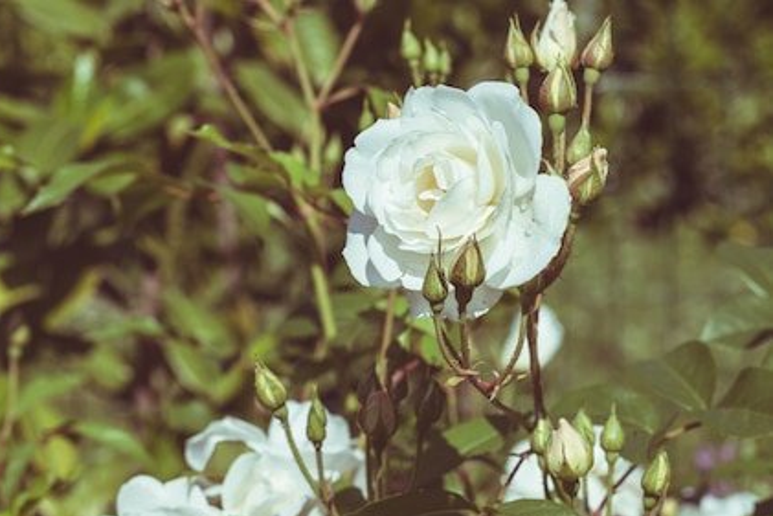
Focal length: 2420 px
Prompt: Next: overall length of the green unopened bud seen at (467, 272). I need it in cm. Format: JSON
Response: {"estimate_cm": 2.1}

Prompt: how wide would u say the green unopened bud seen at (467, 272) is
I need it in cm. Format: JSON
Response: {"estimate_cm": 1.0}

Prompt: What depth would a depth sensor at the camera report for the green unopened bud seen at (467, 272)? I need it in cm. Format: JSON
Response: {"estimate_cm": 72.7}

